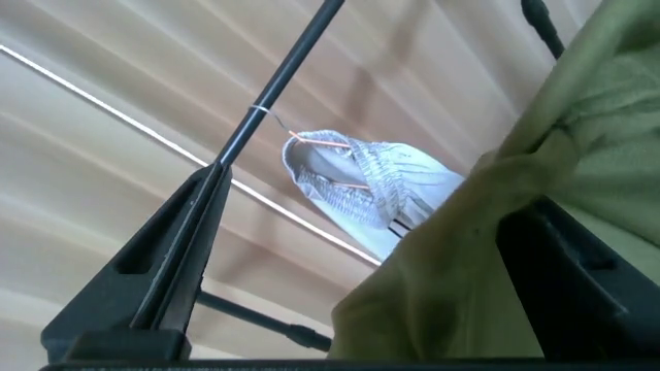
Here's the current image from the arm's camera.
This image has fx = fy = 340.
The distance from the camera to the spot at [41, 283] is 0.608 m.
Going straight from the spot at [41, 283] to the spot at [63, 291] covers 0.037 m.
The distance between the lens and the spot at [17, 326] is 0.610 m.
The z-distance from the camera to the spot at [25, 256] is 0.587 m.
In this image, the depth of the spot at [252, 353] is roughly 0.854 m.
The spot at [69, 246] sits 0.616 m from the camera.
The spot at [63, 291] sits 0.621 m from the camera.
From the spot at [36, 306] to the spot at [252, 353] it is 0.471 m.
